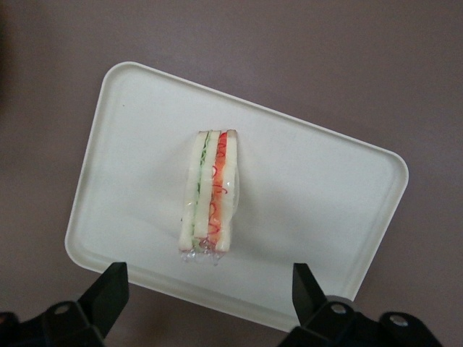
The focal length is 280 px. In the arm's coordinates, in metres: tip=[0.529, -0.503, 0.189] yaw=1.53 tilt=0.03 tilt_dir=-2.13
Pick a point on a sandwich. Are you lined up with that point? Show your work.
Sandwich: pixel (210, 194)
Spot straight below the gripper: (222, 215)
Offset right in the picture ≈ -0.013 m
Offset up in the picture ≈ 0.017 m
Picture right, in the arm's axes = (cos(yaw), sin(yaw)) = (cos(1.53), sin(1.53)) = (0.041, 0.999)
Picture up, in the arm's axes = (-sin(yaw), cos(yaw)) = (-0.999, 0.041)
Move = offset right × picture right + offset up × picture up = -0.013 × (0.041, 0.999) + 0.017 × (-0.999, 0.041) = (-0.018, -0.012) m
Goal = tip + move = (0.529, -0.503) + (-0.018, -0.012) = (0.511, -0.515) m
Distance to move = √((-0.018)² + (-0.012)²) = 0.022 m
Lined up (within 0.02 m)? 0.022 ≥ 0.02, so no
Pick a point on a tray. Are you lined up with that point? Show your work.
Tray: pixel (311, 195)
Spot straight below the gripper: (222, 215)
Offset right in the picture ≈ 0.105 m
Offset up in the picture ≈ 0.001 m
Picture right, in the arm's axes = (cos(yaw), sin(yaw)) = (cos(1.53), sin(1.53)) = (0.041, 0.999)
Picture up, in the arm's axes = (-sin(yaw), cos(yaw)) = (-0.999, 0.041)
Move = offset right × picture right + offset up × picture up = 0.105 × (0.041, 0.999) + 0.001 × (-0.999, 0.041) = (0.003, 0.105) m
Goal = tip + move = (0.529, -0.503) + (0.003, 0.105) = (0.532, -0.398) m
Distance to move = √(0.003² + 0.105²) = 0.105 m
Lined up (within 0.02 m)? 0.105 ≥ 0.02, so no
